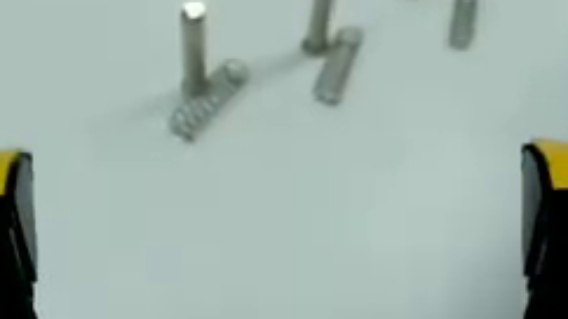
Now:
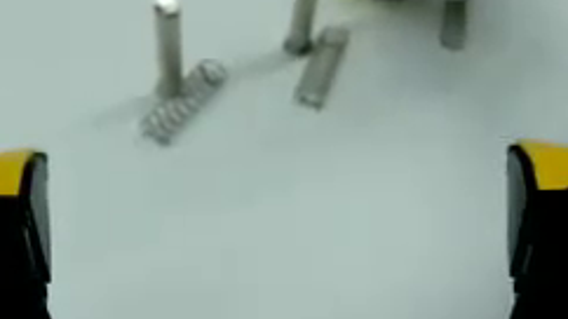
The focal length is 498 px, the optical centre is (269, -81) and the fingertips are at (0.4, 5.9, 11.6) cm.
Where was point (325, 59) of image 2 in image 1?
[341, 58]
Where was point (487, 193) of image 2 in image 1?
[501, 191]
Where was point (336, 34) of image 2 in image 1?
[351, 34]
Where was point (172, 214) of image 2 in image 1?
[197, 207]
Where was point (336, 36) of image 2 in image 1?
[351, 36]
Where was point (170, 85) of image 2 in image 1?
[194, 85]
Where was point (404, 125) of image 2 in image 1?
[417, 122]
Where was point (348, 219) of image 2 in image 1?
[363, 211]
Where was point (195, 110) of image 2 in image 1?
[219, 108]
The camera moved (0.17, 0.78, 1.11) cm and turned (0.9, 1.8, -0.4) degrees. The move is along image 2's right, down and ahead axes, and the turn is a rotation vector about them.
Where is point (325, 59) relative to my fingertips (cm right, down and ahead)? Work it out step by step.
Same point in image 1: (341, 58)
Lens distortion: small
With the camera's turn undone = (341, 58) rotated by (-0.9, -1.8, 0.4) degrees = (324, 66)
Disparity in y = 66 - 59 = 7 px, too small to triangulate
Estimated depth ≈ 26.5 cm
Right of the camera ≈ 3.1 cm
Down from the camera ≈ 7.7 cm
Offset = (right, down, depth) - fingertips = (3.1, 7.7, 26.5) - (0.4, 5.9, 11.6) = (2.7, 1.8, 14.9) cm
Between the fingers? no
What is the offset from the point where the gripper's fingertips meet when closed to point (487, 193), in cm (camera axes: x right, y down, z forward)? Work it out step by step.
Same point in image 1: (501, 191)
Lens distortion: too large to triangulate
Estimated depth ≈ 19.7 cm
Right of the camera ≈ 10.5 cm
Down from the camera ≈ 13.2 cm
Offset = (right, down, depth) - fingertips = (10.5, 13.2, 19.7) - (0.4, 5.9, 11.6) = (10.1, 7.3, 8.1) cm
Between the fingers? no
